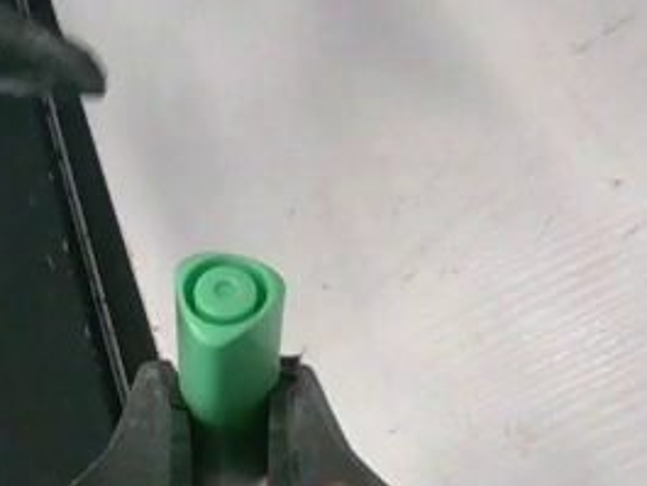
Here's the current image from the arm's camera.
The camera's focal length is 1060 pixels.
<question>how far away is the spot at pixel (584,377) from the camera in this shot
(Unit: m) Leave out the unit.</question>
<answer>0.33</answer>
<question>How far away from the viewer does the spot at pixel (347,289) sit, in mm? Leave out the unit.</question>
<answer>375</answer>
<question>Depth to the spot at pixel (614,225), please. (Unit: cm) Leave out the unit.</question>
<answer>34</answer>
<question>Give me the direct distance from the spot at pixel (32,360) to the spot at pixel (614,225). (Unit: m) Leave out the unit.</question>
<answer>0.23</answer>
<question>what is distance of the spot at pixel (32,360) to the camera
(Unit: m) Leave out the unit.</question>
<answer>0.43</answer>
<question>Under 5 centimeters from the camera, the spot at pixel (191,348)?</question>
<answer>no</answer>
